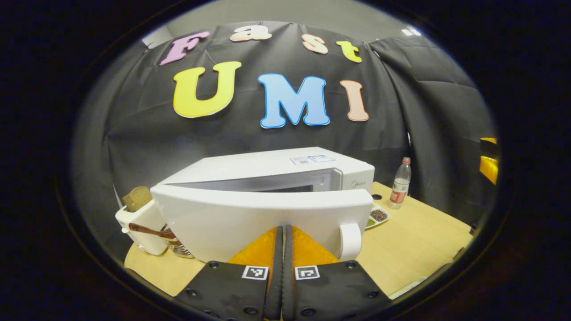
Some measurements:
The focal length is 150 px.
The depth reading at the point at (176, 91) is 17.7 in.
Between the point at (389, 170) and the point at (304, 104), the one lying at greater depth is the point at (389, 170).
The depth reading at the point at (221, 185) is 8.2 in.
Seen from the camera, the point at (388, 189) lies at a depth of 24.6 in.
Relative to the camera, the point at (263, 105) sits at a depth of 23.9 in.
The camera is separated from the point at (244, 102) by 22.9 in.
